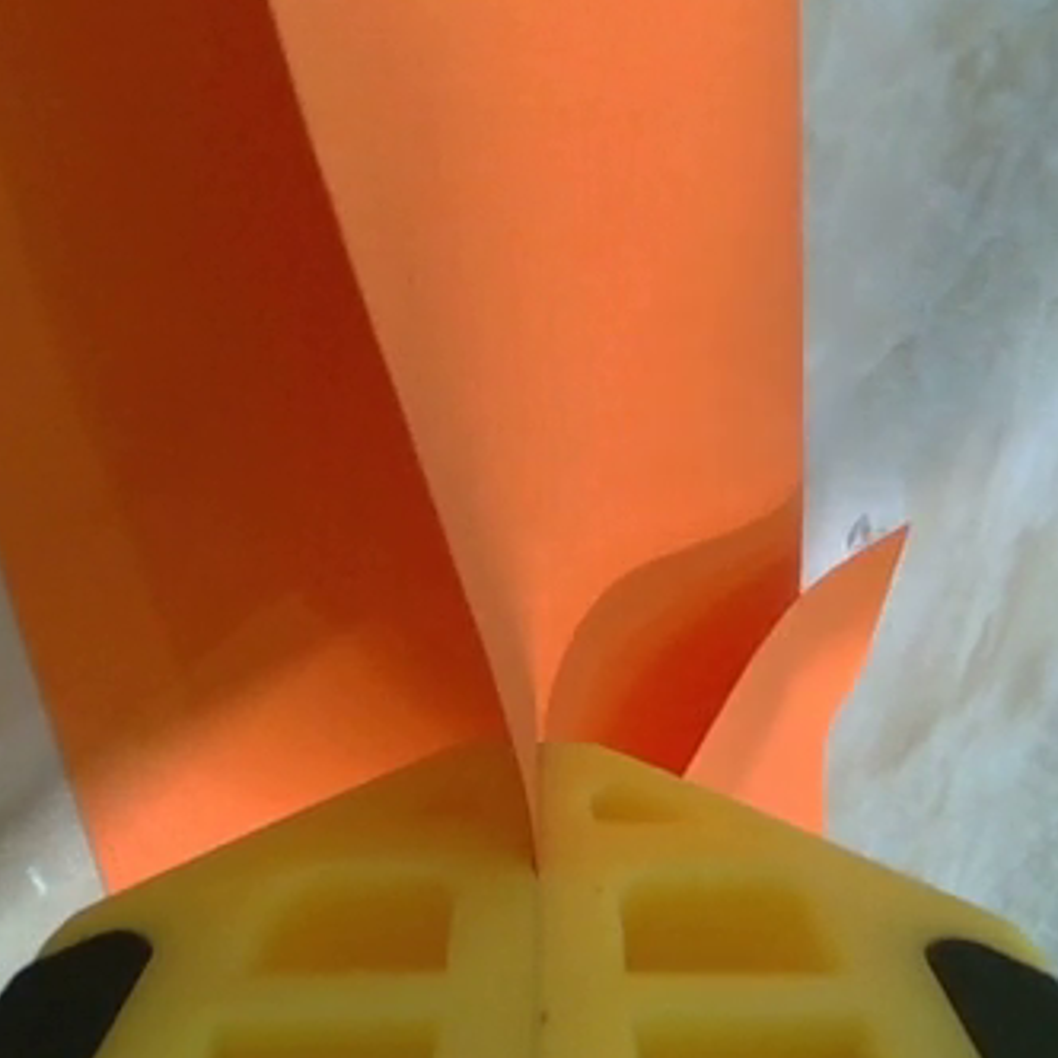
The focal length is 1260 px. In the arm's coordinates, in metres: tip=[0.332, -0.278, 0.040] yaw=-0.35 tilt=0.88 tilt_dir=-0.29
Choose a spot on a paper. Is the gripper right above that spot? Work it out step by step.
Paper: pixel (380, 454)
Where the gripper would land: (340, 682)
Gap right in the image ≈ 0.007 m
Gap up in the image ≈ 0.019 m
Image right, in the arm's axes = (cos(yaw), sin(yaw)) = (cos(-0.35), sin(-0.35)) = (0.939, -0.343)
Image up, in the arm's axes = (-sin(yaw), cos(yaw)) = (0.343, 0.939)
Move = gap right * image right + gap up * image up = 0.007 * (0.939, -0.343) + 0.019 * (0.343, 0.939) = (0.013, 0.015) m
Goal = tip + move = (0.332, -0.278) + (0.013, 0.015) = (0.345, -0.263) m
Distance to move = sqrt(0.013^2 + 0.015^2) = 0.01985 m
Lined up (within 0.02 m)? 0.01985 < 0.02, so yes
